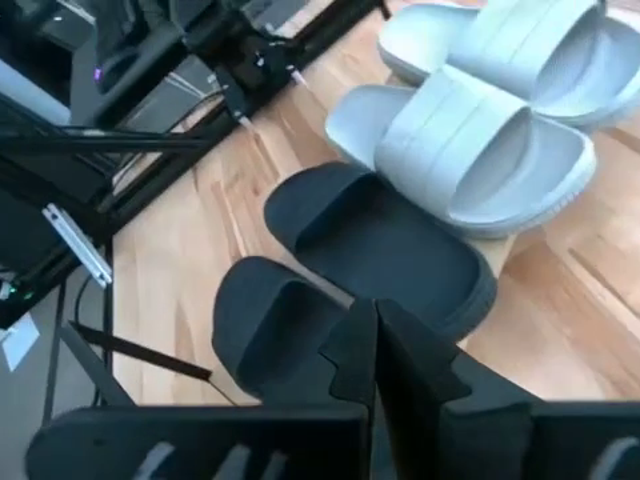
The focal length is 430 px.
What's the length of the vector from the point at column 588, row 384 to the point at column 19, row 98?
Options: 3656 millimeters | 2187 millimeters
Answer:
3656 millimeters
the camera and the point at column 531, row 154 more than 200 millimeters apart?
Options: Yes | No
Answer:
Yes
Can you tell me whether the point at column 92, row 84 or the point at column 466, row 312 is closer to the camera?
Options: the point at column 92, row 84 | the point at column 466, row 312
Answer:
the point at column 466, row 312
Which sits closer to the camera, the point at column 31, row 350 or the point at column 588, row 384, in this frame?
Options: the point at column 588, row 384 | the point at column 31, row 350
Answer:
the point at column 588, row 384
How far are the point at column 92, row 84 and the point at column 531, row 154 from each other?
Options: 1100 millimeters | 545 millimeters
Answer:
1100 millimeters
